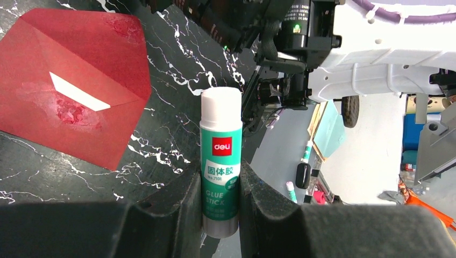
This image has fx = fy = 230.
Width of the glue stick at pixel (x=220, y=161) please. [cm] Close to 1.9 cm.
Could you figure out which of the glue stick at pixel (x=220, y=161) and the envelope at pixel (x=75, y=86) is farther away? the envelope
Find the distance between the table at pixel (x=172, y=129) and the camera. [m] 0.387 m or so.
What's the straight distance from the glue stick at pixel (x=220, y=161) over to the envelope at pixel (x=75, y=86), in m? Approximately 0.252 m.
